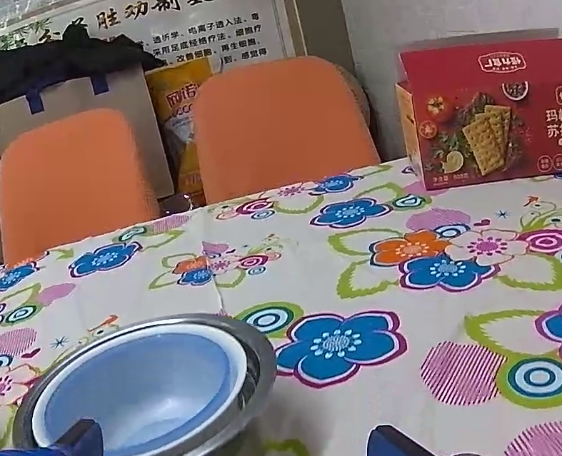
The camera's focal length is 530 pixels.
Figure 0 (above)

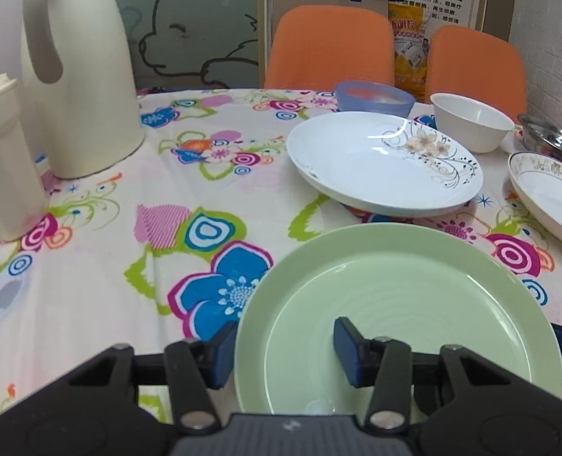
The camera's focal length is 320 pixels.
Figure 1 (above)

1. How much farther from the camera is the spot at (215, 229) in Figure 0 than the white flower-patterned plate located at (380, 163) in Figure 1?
11.8 inches.
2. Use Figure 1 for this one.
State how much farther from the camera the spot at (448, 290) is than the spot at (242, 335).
1.1 inches.
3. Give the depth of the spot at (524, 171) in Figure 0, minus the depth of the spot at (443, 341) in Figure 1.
16.4 inches.
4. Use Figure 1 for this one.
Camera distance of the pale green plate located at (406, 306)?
6.4 inches.
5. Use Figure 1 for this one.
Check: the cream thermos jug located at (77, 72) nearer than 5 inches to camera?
No.
